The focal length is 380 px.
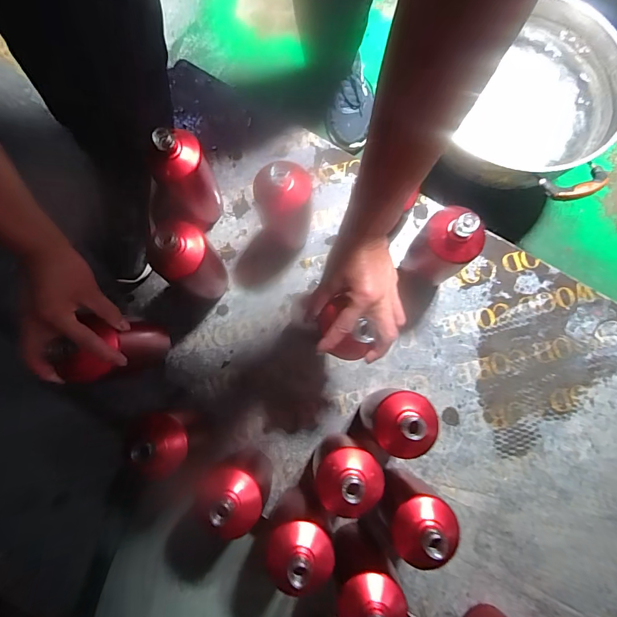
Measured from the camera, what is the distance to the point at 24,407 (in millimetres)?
729

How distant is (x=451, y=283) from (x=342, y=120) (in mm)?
405

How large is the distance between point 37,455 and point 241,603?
1.506 ft

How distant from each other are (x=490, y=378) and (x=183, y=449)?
49.2cm

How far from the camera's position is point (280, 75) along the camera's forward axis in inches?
33.47

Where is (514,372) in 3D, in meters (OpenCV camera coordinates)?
(0.345, 0.107, 0.641)

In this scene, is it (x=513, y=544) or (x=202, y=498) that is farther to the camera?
(x=202, y=498)

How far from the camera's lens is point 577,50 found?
68.6 cm

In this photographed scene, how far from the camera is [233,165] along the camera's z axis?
72.1 centimetres

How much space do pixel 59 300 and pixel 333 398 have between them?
0.41 meters

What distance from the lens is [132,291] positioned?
0.66 meters

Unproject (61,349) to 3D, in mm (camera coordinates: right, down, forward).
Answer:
(-258, 43, 400)

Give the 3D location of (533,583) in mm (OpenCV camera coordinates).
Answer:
(338, 414, 577)

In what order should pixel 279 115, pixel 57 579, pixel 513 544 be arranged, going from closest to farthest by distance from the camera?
pixel 513 544 < pixel 57 579 < pixel 279 115

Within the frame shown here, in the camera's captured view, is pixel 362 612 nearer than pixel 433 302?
Yes

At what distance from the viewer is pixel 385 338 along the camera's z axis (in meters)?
0.42

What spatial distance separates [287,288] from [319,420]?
229 mm

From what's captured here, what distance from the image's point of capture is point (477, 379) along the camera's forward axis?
64.1cm

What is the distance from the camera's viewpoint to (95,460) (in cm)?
76.6

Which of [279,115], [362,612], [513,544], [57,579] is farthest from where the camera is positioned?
[279,115]

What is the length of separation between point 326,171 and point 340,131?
0.14 metres

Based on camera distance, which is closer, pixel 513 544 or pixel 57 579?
pixel 513 544

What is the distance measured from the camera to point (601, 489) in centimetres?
59.8
